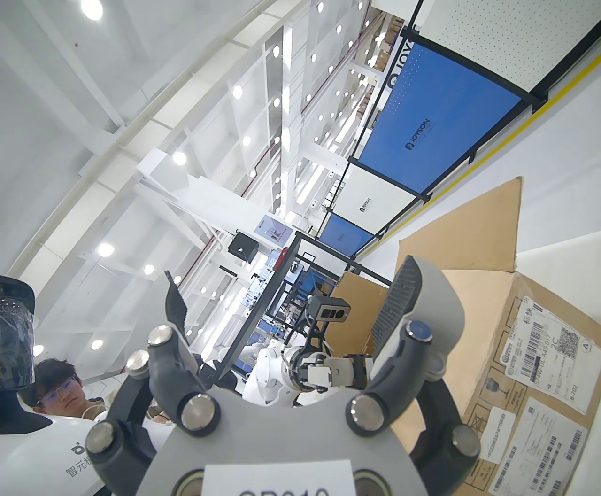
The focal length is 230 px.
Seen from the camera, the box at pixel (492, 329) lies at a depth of 21.5 centimeters.
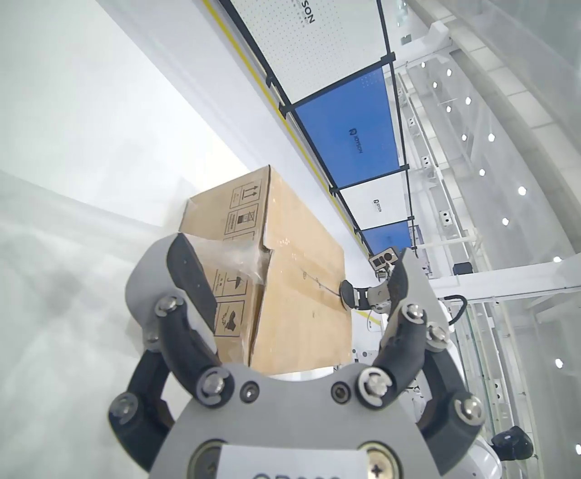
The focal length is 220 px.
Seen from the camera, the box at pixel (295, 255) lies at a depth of 29.1 centimeters.
